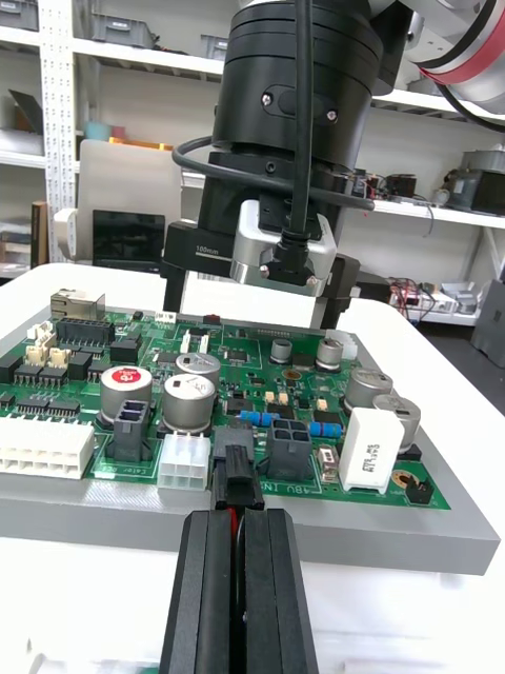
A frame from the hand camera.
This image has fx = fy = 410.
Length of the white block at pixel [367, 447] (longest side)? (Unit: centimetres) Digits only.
2.6
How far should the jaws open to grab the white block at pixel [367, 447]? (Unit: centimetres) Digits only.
1.6
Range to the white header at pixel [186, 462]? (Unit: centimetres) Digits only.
12.3
